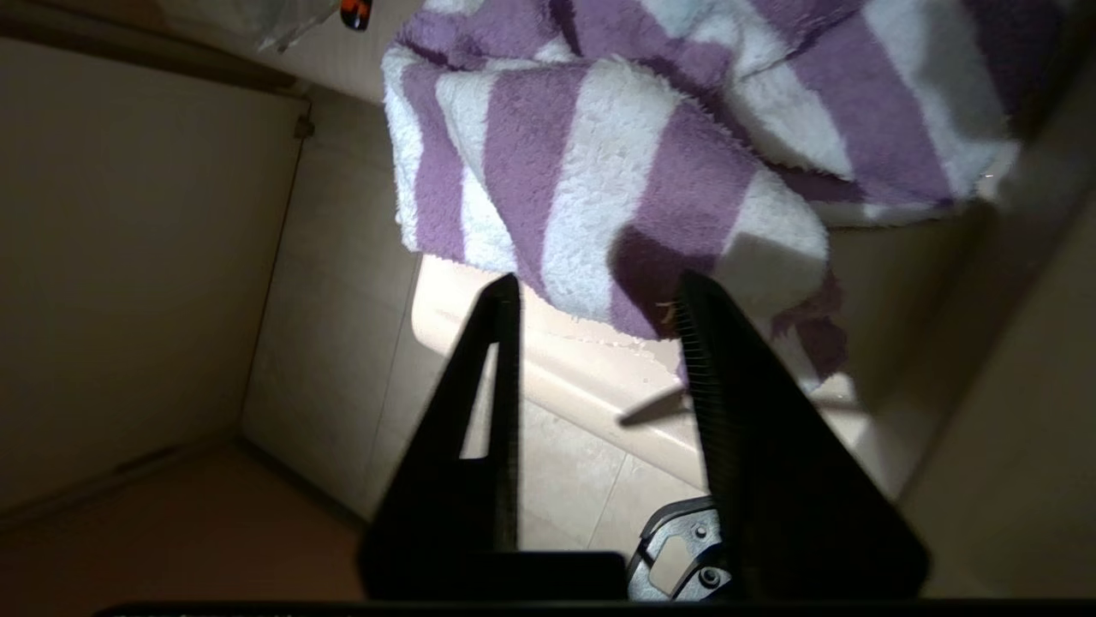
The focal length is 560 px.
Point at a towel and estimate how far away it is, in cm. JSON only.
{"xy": [651, 155], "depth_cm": 15.6}
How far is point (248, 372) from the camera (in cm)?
169.2
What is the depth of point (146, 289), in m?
1.335
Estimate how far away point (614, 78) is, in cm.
15.6
